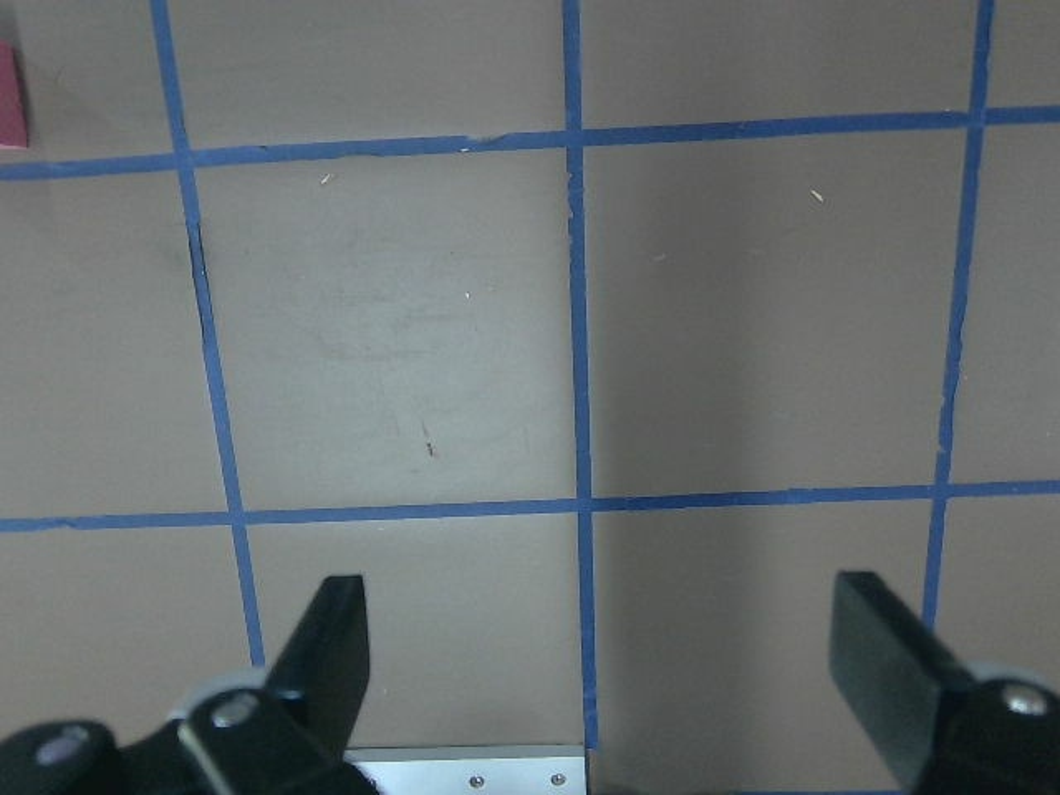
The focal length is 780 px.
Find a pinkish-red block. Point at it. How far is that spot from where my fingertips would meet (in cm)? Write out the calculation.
Where the fingertips would meet: pixel (599, 583), depth ≈ 15.9 cm
Pinkish-red block: pixel (12, 120), depth ≈ 45.9 cm
Ahead = object depth − fingertip depth = 45.9 − 15.9 = 30.0 cm
Right of the fingertips ≈ -32.8 cm
Down from the fingertips ≈ -20.3 cm
Straight-line distance = √(ahead² + right² + down²) = √(30.0² + (-32.8)² + (-20.3)²) = 48.9 cm
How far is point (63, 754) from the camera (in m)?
0.09
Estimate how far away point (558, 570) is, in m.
0.54
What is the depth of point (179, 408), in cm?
51.6
